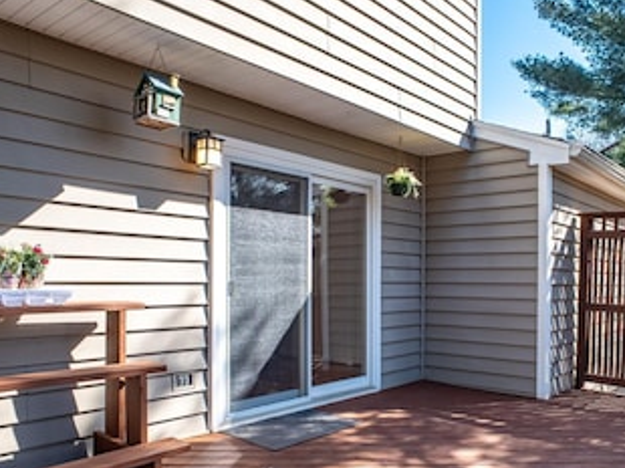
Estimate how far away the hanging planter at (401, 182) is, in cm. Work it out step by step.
Edge pixels: (383, 182), (422, 182)
True size ≈ 33.3 cm
Size in the image = 422 - 383 = 39 px
Focal length ≈ 570 px
Distance from the camera = focal length · true size / size in the image = 570 · 33.3 / 39 = 486.7 cm
